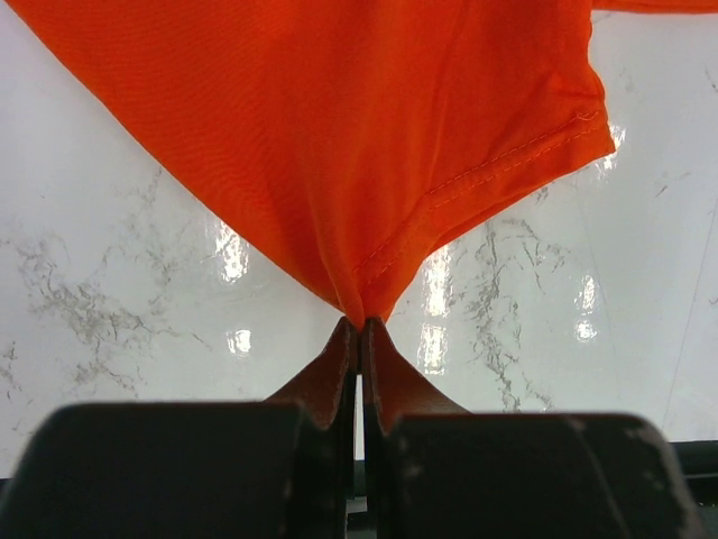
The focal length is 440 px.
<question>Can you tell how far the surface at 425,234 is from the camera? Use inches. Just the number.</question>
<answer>6.8</answer>
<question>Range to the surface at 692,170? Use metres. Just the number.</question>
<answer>0.179</answer>
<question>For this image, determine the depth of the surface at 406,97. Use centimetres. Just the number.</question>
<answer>15.9</answer>
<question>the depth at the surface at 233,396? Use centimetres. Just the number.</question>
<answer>18.8</answer>
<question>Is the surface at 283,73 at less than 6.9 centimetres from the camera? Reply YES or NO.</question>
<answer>NO</answer>
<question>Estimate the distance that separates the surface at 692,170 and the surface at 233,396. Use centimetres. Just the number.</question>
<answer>21.4</answer>
